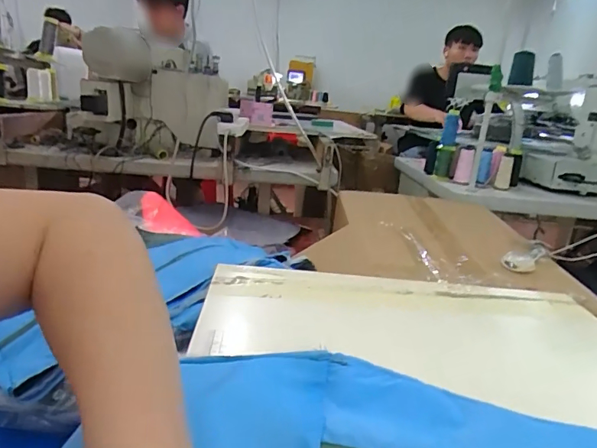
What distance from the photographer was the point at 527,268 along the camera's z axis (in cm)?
82.0

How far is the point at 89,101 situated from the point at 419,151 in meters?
1.633

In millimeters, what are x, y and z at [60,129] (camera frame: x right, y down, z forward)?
(-691, -275, 1308)

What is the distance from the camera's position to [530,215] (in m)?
1.271

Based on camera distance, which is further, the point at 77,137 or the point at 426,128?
the point at 426,128

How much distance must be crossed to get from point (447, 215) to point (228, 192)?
22.73 inches

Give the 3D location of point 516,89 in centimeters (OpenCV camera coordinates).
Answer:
(59.0, -36.5, 120.1)

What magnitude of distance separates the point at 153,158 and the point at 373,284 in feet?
2.736

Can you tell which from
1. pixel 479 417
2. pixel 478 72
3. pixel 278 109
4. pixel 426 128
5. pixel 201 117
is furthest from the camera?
pixel 426 128

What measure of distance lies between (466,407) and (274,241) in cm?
85.5

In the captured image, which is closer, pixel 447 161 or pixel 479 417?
pixel 479 417

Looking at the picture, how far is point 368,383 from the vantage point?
35.7 cm

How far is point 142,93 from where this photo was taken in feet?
4.100

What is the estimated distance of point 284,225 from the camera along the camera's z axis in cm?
126.6

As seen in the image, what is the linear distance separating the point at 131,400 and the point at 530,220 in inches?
51.23

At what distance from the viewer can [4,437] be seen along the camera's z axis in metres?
0.602

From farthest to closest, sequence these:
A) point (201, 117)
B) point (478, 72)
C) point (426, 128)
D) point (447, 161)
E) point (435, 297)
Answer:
point (426, 128) → point (478, 72) → point (447, 161) → point (201, 117) → point (435, 297)

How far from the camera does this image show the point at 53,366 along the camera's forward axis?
584 millimetres

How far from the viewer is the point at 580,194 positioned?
52.73 inches

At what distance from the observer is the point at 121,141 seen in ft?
4.183

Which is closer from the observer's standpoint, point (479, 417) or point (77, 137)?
point (479, 417)

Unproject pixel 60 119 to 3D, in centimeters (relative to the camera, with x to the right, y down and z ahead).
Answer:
(-70.2, -30.7, 132.4)

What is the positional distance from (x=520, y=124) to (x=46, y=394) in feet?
4.565
